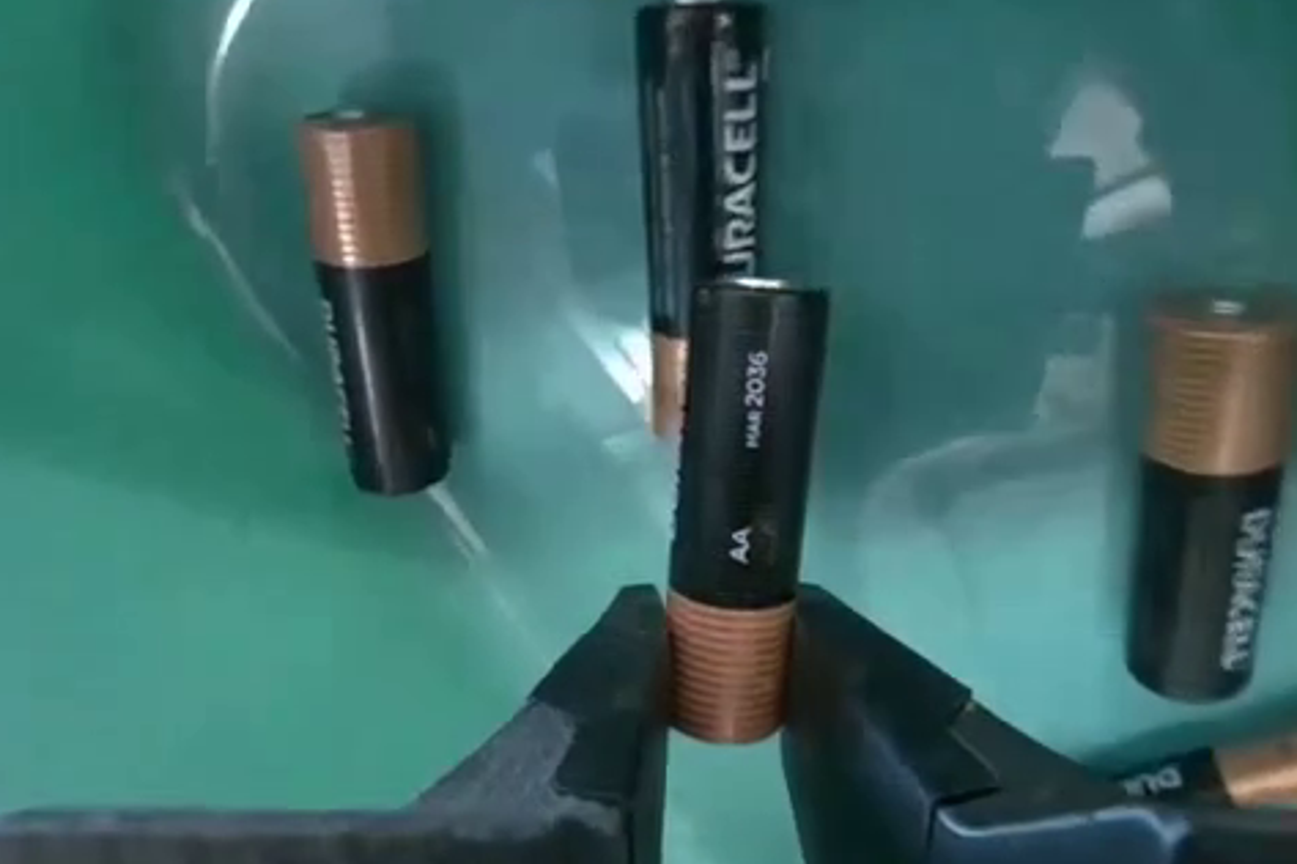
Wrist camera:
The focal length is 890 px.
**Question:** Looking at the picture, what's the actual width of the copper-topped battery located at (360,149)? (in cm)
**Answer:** 1.2

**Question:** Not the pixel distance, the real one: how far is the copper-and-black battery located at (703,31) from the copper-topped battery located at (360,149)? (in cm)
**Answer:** 4.1

